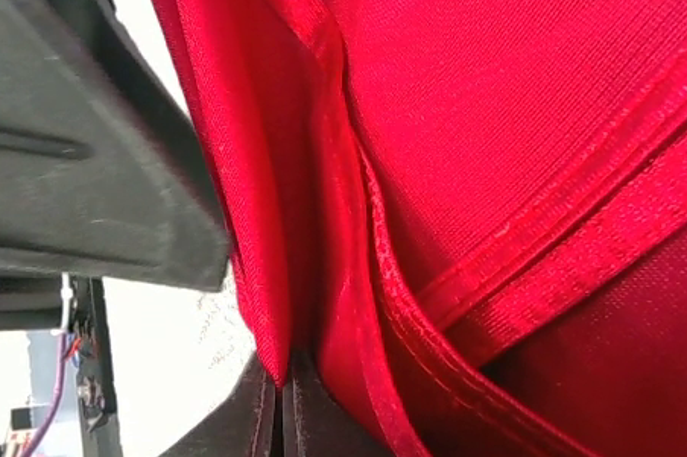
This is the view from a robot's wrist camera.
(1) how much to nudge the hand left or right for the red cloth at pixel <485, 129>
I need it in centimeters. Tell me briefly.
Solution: 3.5 centimeters to the right or so.
